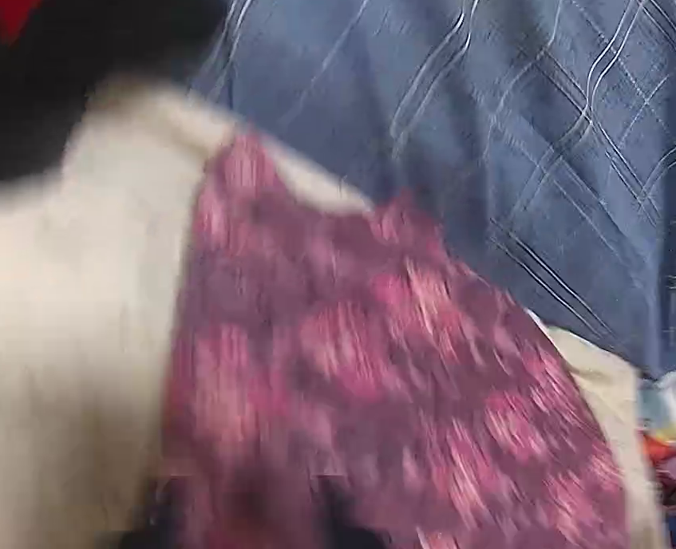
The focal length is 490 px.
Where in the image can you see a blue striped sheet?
[473, 80]
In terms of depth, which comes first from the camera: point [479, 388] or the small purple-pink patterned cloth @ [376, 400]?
small purple-pink patterned cloth @ [376, 400]
